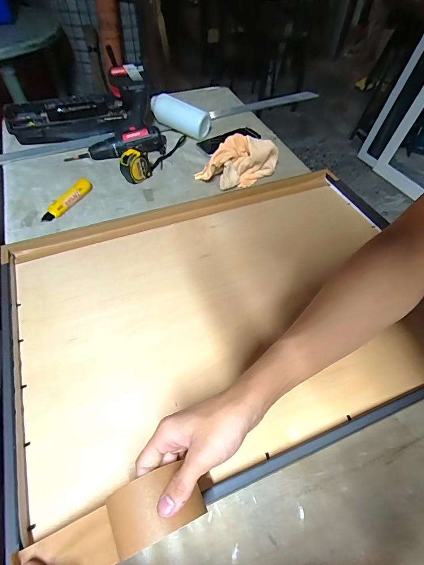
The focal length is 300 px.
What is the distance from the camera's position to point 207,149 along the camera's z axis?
0.868 m

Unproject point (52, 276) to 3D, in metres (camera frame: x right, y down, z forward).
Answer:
(-0.276, -0.006, 0.536)

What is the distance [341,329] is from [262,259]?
0.304m

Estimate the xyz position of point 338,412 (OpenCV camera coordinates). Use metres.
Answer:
(0.167, 0.173, 0.378)

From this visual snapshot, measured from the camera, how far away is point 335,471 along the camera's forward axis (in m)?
0.349

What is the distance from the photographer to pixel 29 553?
0.269m

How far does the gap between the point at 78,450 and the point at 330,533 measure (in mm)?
310

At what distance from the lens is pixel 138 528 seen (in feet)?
0.729

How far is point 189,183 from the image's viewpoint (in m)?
0.769

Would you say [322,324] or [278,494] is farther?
[278,494]

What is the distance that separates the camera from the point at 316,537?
302 millimetres

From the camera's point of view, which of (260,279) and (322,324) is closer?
(322,324)

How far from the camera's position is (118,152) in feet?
2.679

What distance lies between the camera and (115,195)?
0.726m

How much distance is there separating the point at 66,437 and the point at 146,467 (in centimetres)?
17.7

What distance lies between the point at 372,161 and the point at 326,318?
7.966 feet

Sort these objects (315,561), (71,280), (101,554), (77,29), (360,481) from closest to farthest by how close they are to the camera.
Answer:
1. (101,554)
2. (315,561)
3. (360,481)
4. (71,280)
5. (77,29)

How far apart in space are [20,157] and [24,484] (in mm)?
778

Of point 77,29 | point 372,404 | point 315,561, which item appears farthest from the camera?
point 77,29

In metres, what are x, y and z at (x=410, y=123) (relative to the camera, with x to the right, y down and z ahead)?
(1.283, -1.009, 2.046)

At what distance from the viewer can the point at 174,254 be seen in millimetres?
576

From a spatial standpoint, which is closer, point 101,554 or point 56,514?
point 101,554

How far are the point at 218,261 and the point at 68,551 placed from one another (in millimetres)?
443
